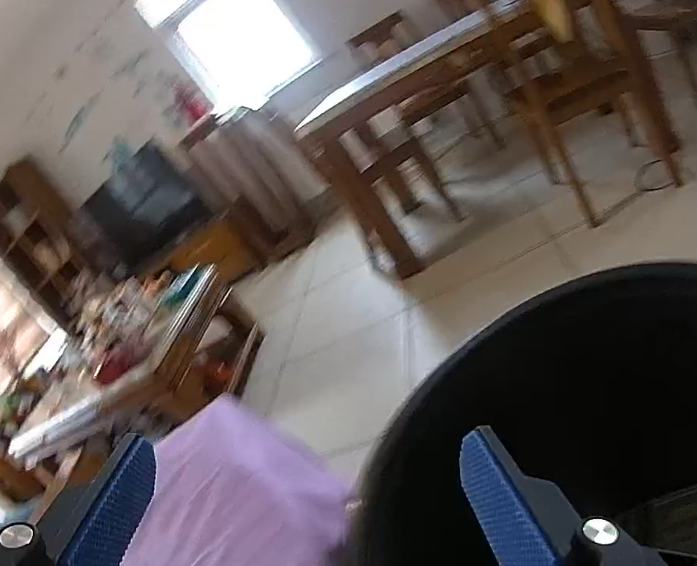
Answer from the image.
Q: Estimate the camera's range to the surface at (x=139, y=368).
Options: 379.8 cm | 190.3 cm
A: 190.3 cm
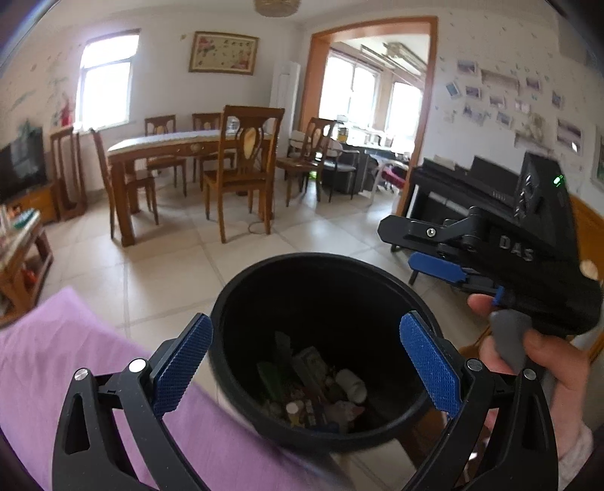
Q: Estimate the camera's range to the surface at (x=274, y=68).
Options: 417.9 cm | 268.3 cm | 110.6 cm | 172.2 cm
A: 268.3 cm
